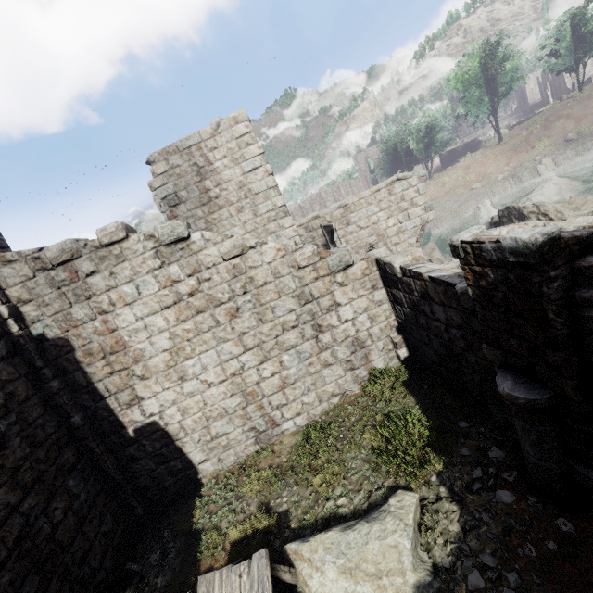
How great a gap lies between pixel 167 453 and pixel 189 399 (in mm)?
1647

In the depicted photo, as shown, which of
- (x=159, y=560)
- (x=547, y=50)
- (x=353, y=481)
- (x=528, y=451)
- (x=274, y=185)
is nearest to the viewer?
(x=528, y=451)

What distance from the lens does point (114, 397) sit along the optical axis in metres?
7.50

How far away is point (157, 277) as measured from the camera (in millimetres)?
7254

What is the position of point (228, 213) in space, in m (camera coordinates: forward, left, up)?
(11.90, 2.73, 3.33)

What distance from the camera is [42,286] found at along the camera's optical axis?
6.89 metres

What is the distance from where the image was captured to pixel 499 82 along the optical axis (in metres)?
37.3

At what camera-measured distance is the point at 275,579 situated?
14.6ft

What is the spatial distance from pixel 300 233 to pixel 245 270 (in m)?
6.26

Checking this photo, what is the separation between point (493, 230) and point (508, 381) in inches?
83.3

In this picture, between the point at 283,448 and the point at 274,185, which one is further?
the point at 274,185

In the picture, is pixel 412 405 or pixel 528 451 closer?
pixel 528 451

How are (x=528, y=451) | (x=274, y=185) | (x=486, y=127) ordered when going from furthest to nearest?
1. (x=486, y=127)
2. (x=274, y=185)
3. (x=528, y=451)

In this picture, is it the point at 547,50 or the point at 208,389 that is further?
the point at 547,50

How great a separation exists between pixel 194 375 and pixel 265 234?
21.3ft

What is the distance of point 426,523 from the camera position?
4.60 meters

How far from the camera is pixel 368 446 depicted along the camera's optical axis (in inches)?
259

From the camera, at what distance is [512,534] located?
4.09 meters

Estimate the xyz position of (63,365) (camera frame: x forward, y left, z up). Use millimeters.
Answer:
(7207, 5664, -1678)

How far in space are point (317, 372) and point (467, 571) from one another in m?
4.94

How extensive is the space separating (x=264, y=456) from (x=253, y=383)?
1972 millimetres

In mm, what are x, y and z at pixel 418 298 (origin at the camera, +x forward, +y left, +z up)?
(6738, -2769, -53)

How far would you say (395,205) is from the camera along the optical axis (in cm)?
1312
